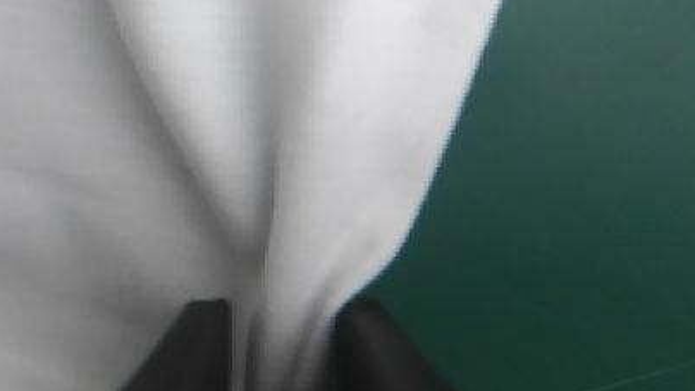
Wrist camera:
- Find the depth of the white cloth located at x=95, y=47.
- 132 mm
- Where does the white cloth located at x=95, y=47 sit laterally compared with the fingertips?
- 28 mm to the left
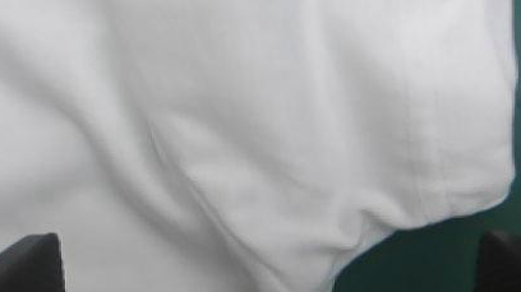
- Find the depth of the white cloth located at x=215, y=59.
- 162 mm
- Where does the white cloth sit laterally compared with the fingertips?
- 13 mm to the left
